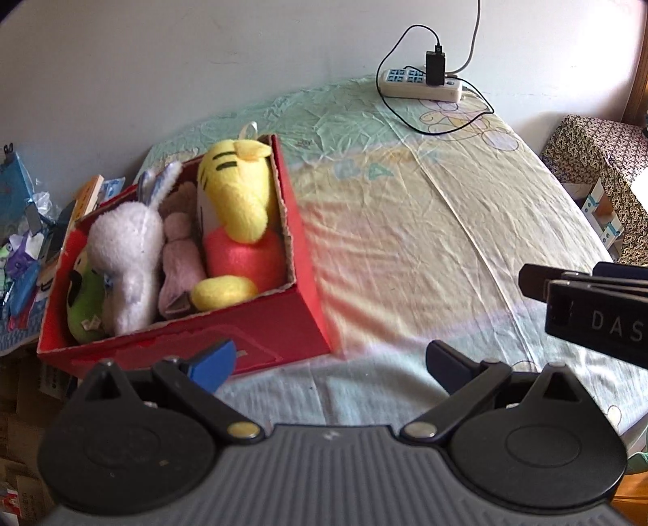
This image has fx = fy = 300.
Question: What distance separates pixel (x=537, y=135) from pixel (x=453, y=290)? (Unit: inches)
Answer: 35.2 inches.

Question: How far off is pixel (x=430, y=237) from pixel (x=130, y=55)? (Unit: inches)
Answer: 28.0 inches.

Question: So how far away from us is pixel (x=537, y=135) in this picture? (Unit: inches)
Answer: 31.0 inches.

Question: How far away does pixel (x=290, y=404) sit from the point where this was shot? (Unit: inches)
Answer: 10.2 inches.

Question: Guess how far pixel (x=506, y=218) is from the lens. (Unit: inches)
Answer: 13.2 inches.

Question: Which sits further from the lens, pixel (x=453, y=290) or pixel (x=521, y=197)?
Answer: Pixel (x=521, y=197).

